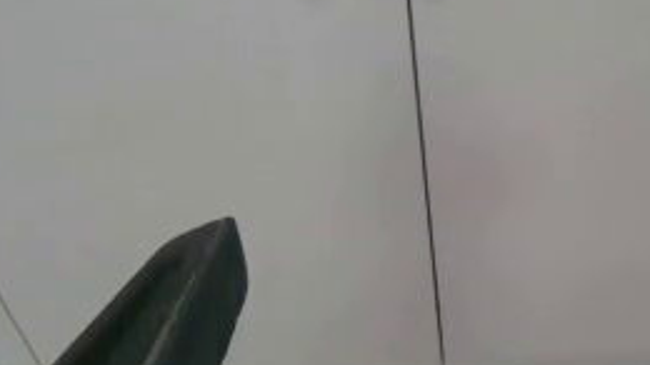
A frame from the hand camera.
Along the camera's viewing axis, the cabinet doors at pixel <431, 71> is 591 mm out.
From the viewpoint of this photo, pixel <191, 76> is 615 mm away.
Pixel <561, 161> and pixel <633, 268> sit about 141 mm from each other.
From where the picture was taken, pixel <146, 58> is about 610 mm away.
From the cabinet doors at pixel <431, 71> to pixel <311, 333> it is 294 mm.
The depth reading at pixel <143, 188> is 677 mm.
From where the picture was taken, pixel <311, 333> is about 765 mm away.
